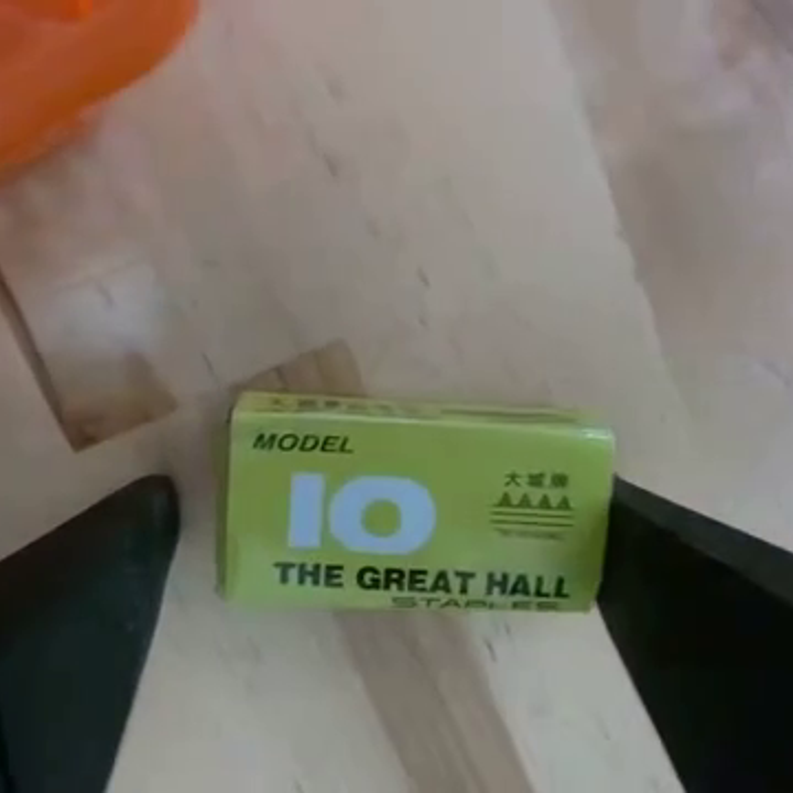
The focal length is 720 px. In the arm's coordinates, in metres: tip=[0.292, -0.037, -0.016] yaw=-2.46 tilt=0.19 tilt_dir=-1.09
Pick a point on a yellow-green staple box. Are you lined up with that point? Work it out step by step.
Yellow-green staple box: pixel (419, 505)
Where the gripper would land: (391, 520)
Offset right in the image: about 0.001 m
Offset up in the image: about 0.007 m
Image right, in the arm's axes = (cos(yaw), sin(yaw)) = (cos(-2.46), sin(-2.46)) = (-0.777, -0.630)
Image up, in the arm's axes = (-sin(yaw), cos(yaw)) = (0.630, -0.777)
Move = offset right * image right + offset up * image up = 0.001 * (-0.777, -0.630) + 0.007 * (0.630, -0.777) = (0.004, -0.006) m
New position = tip + move = (0.292, -0.037) + (0.004, -0.006) = (0.296, -0.043) m
Length of the move = sqrt(0.004^2 + (-0.006)^2) = 0.007 m
Lined up (within 0.02 m)? 0.007 < 0.02, so yes
